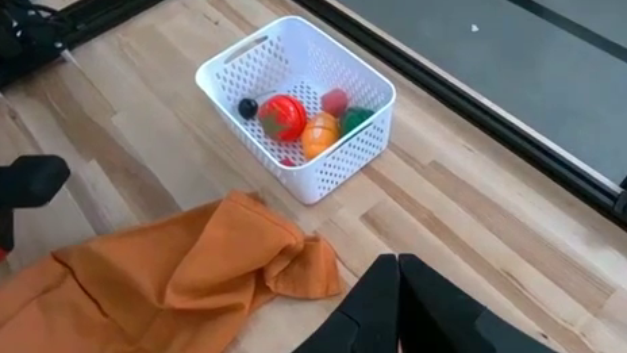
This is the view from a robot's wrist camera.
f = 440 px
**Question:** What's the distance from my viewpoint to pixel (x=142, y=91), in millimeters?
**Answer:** 630

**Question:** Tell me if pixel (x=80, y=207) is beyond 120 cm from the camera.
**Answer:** no

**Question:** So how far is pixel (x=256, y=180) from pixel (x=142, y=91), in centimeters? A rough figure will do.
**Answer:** 23

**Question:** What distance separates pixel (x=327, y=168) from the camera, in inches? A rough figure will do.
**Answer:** 18

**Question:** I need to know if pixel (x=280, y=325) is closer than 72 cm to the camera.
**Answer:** yes

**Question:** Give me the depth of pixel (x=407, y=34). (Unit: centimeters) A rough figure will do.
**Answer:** 188

